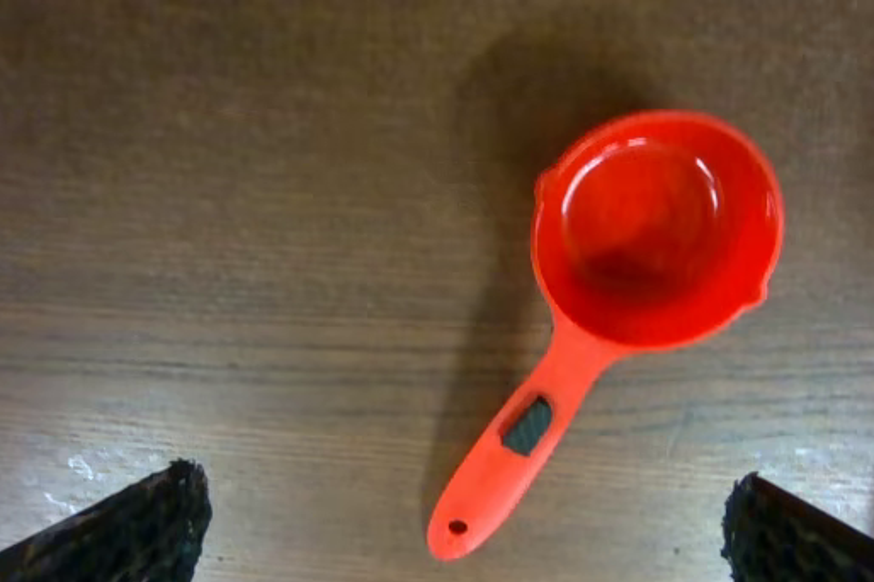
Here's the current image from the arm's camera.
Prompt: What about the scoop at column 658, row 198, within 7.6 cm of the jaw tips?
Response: no

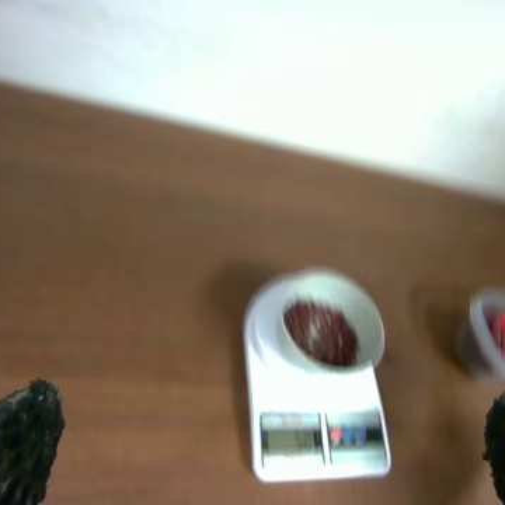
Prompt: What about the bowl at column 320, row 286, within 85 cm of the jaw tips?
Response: yes

